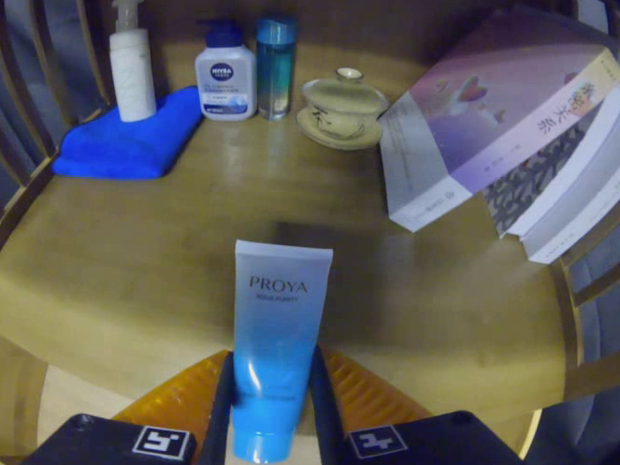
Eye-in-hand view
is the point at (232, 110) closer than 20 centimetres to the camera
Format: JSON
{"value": false}

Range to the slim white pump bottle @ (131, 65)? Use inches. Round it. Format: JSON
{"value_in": 9}

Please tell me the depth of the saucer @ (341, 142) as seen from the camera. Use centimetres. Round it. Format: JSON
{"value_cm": 27}

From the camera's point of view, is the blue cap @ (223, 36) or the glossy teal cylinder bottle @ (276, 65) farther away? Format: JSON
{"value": "glossy teal cylinder bottle"}

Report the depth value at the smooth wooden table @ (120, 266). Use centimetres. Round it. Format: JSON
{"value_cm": 18}

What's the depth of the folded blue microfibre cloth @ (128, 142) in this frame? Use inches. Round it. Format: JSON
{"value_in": 9}

